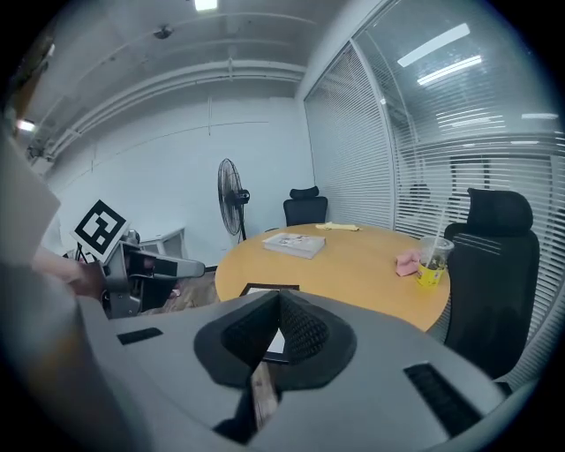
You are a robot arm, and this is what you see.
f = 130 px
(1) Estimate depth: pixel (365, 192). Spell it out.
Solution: Ninety-five centimetres.
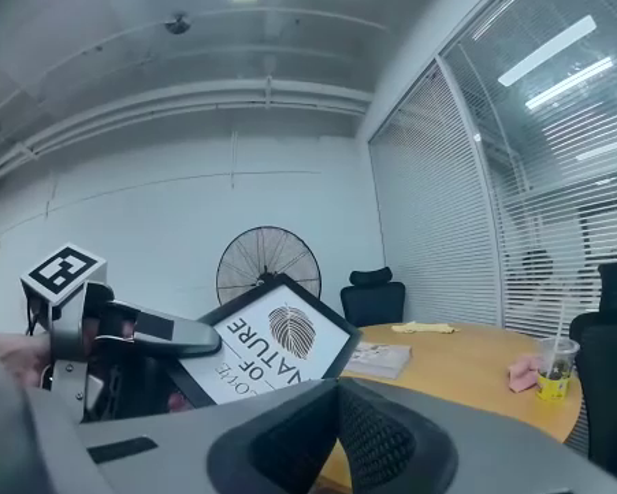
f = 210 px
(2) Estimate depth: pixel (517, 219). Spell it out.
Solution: Sixty-five centimetres.
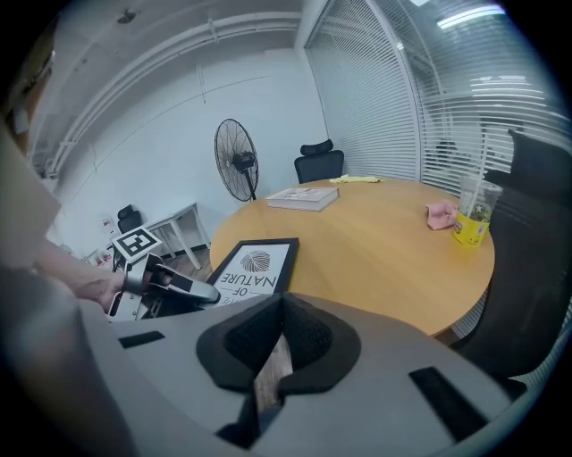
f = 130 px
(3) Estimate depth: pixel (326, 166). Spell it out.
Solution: One hundred twenty-six centimetres.
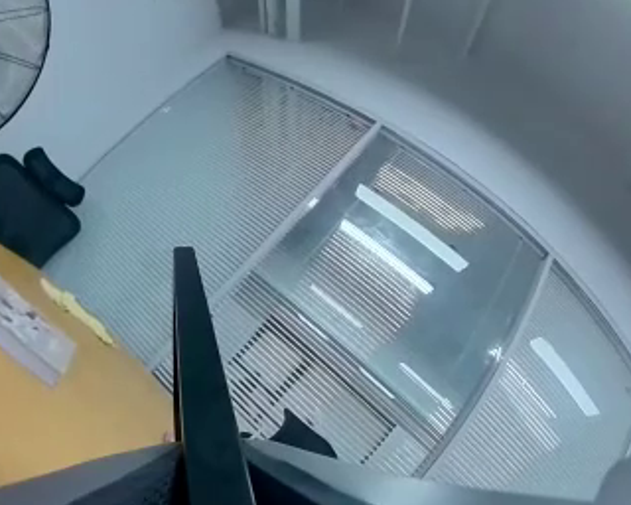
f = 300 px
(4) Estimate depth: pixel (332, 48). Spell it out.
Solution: One hundred ninety-one centimetres.
